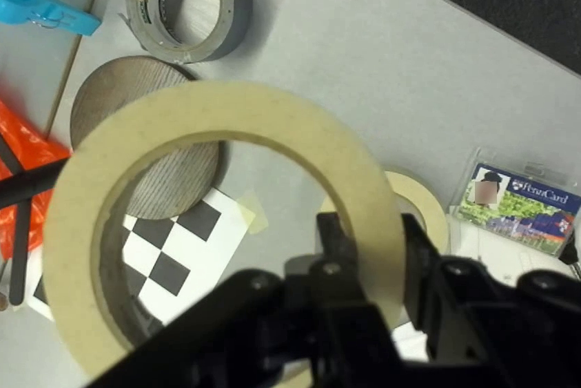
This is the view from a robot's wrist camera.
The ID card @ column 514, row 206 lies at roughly 43.8 cm from the camera.
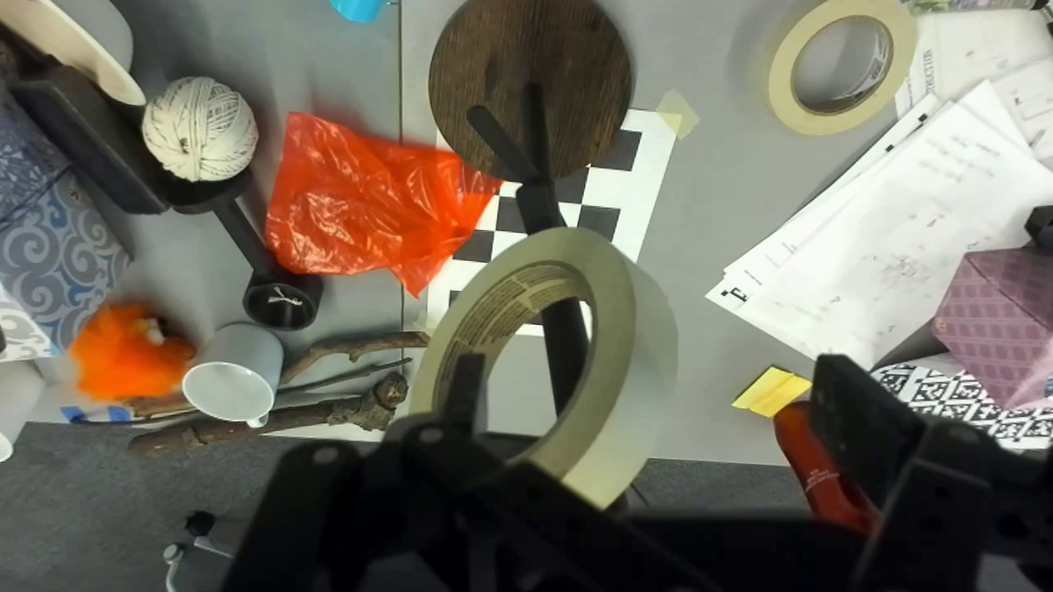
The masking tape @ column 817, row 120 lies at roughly 52.2 cm from the camera.
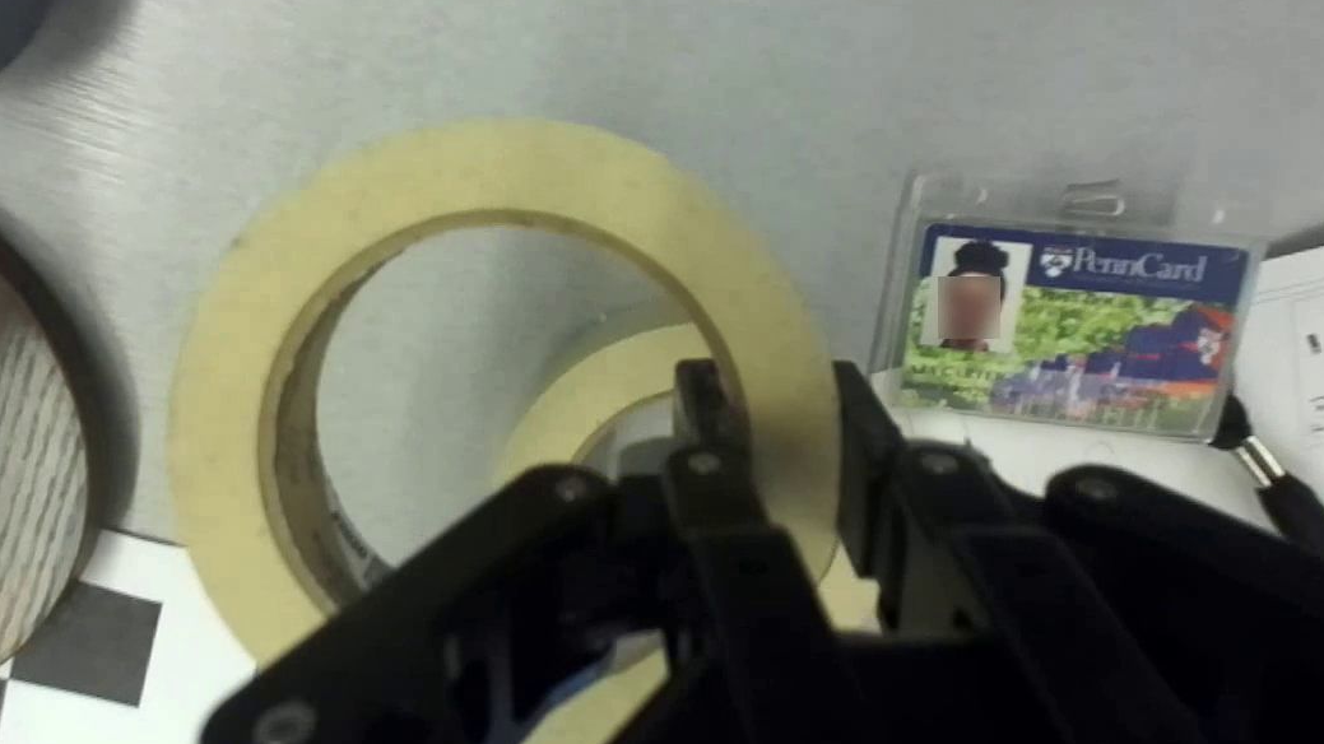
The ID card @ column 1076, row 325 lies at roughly 26.2 cm from the camera.
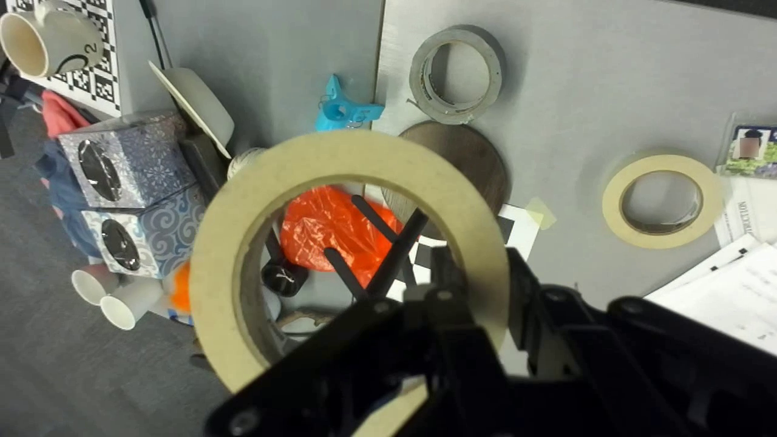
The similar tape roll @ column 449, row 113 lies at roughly 51.5 cm from the camera.
